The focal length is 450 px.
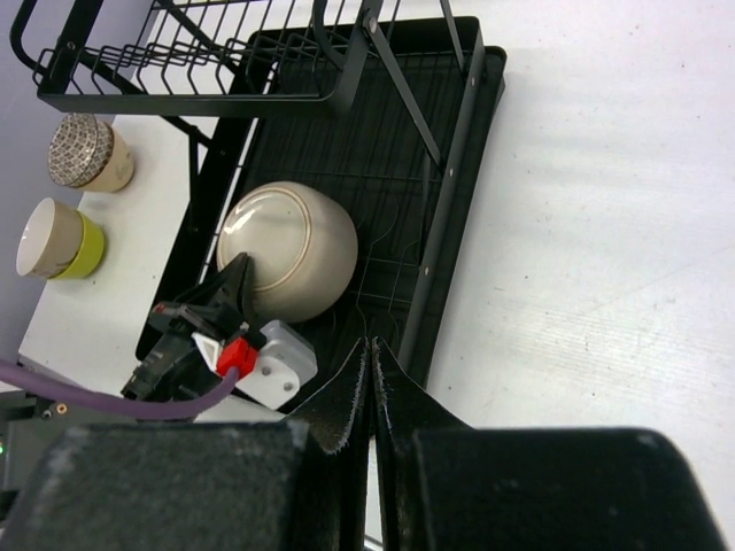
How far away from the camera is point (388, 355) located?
12.9cm

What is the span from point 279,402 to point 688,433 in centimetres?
33.4

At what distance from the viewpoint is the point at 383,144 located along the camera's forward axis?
51.5cm

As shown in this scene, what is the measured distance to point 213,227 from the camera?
53.0 cm

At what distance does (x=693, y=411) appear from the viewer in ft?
1.22

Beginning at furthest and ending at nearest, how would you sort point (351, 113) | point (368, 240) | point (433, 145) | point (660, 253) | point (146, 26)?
point (146, 26) > point (351, 113) > point (368, 240) > point (660, 253) > point (433, 145)

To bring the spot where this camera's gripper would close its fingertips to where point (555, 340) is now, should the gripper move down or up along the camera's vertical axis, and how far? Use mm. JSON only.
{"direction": "down", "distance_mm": 37}

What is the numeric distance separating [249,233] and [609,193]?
0.35 meters

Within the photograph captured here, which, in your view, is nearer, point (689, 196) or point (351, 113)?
point (689, 196)

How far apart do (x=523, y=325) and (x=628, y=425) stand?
123 millimetres

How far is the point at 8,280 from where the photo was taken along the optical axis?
71.6 centimetres

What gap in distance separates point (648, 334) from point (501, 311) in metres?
0.13

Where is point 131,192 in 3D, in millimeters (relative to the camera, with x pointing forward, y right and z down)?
(704, -385, -142)

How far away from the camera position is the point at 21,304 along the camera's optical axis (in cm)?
73.7

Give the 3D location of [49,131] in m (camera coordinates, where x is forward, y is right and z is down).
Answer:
(0.728, -0.534, -0.247)

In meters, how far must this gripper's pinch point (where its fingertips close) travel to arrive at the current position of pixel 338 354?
0.34

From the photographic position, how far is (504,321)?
44.7 cm

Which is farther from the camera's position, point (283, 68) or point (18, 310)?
point (18, 310)

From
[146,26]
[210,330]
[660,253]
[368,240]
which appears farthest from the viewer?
[146,26]

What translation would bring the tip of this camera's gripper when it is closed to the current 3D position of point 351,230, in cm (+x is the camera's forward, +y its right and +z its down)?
(29.9, -2.3, -7.0)

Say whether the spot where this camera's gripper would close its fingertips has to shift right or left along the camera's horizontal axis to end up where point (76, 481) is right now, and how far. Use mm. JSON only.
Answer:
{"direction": "left", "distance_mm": 20}

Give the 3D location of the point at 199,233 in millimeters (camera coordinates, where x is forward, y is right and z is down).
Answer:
(513, -202, -56)

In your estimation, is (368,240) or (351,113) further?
(351,113)

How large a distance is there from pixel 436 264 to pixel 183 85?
0.56m

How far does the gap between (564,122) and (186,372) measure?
0.43 metres

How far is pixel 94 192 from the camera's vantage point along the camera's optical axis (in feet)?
2.25

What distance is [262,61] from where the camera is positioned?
1.809ft
